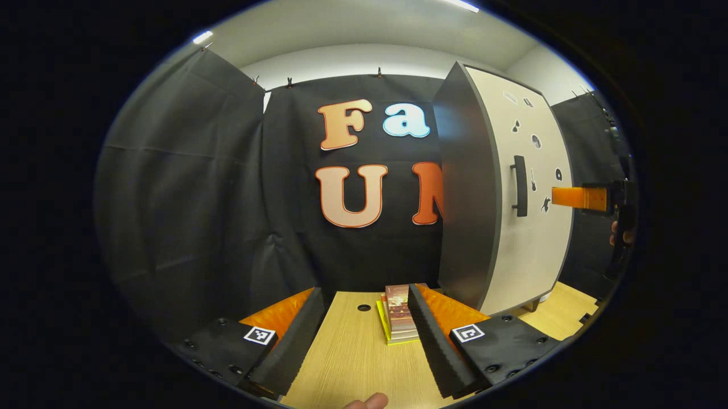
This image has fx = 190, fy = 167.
Question: Report the depth value at the cabinet at (x=500, y=192). Roughly is fine. Reply in plain English.
Answer: Approximately 31cm.

Question: Does the gap between the lens and the books at (x=398, y=315) exceed 62cm? (yes/no)
Answer: no

Question: What's the straight distance from the books at (x=398, y=315) over to the cabinet at (x=500, y=192)? Roughly is fine. Reply in plain English.
Answer: Close to 47cm.

Question: Tell me the distance from the camera to pixel (x=228, y=245). Roughly is fine. Reply in plain English.
Answer: Around 53cm.

Question: From the camera, how far is pixel (x=301, y=337)? Roughly is fine. Reply in plain English.
Answer: Close to 8cm.

Question: How far are pixel (x=301, y=337) and pixel (x=228, y=245) from each other? Roughly is fine. Reply in plain English.
Answer: Around 67cm.

